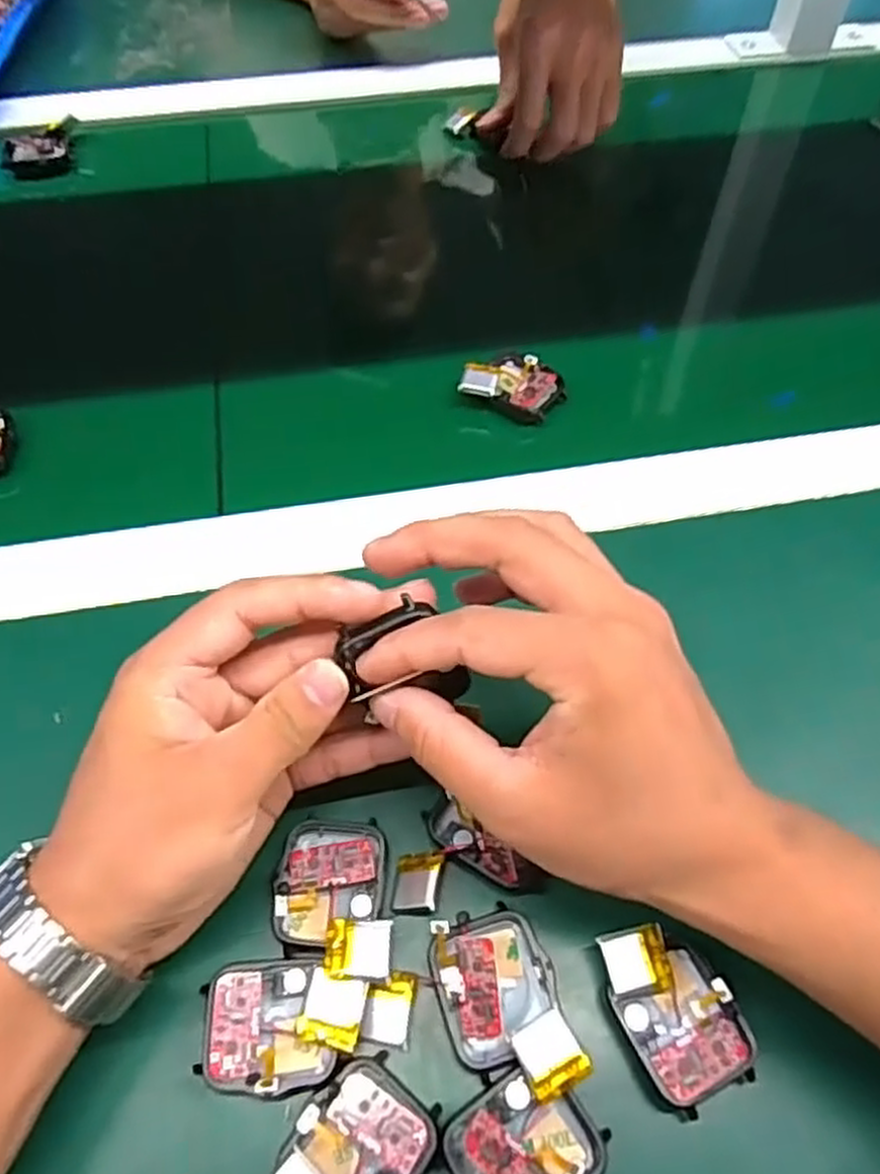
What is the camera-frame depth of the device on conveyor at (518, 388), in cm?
42.7
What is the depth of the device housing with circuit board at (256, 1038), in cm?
25.6
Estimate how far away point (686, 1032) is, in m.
0.25
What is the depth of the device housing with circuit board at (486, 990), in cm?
26.2
